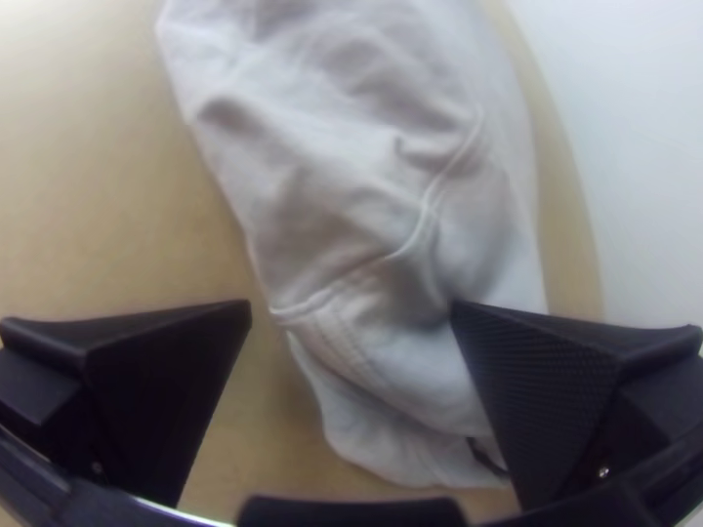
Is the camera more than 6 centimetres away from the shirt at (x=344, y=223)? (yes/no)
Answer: yes
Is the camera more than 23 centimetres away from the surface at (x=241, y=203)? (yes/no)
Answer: no
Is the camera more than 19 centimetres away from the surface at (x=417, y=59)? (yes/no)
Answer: no
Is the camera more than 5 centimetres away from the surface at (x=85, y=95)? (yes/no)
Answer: yes
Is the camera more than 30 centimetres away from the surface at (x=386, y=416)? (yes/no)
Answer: no
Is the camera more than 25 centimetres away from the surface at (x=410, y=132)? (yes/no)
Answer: no
